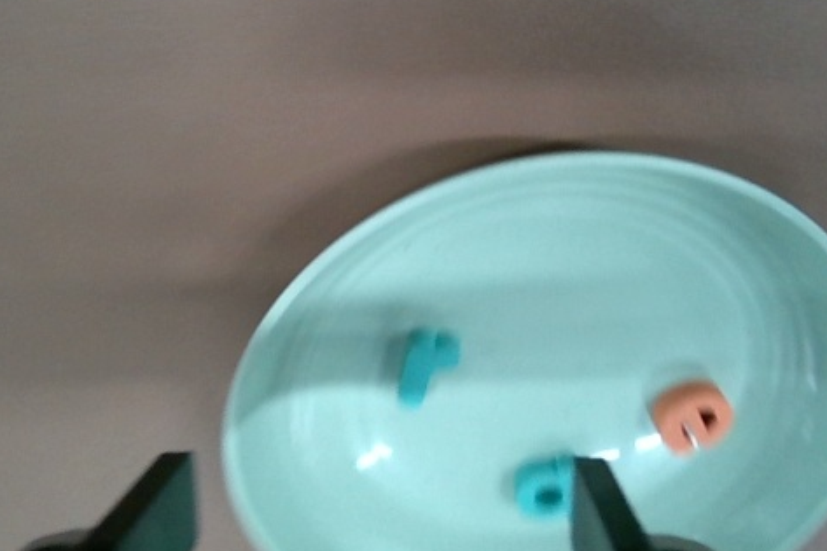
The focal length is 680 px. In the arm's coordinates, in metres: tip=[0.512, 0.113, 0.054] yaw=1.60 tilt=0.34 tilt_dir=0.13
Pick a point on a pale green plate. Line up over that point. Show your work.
Pale green plate: at (570, 244)
Spot straight below the gripper: (391, 344)
Error right in the picture ≈ 0.054 m
Error up in the picture ≈ 0.034 m
Picture right, in the arm's axes = (cos(yaw), sin(yaw)) = (cos(1.60), sin(1.60)) = (-0.029, 1.000)
Picture up, in the arm's axes = (-sin(yaw), cos(yaw)) = (-1.000, -0.029)
Move = error right × picture right + error up × picture up = 0.054 × (-0.029, 1.000) + 0.034 × (-1.000, -0.029) = (-0.036, 0.053) m
New position = tip + move = (0.512, 0.113) + (-0.036, 0.053) = (0.476, 0.166) m
Distance to move = √((-0.036)² + 0.053²) = 0.064 m
Already lined up (within 0.02 m)? 0.064 ≥ 0.02, so no
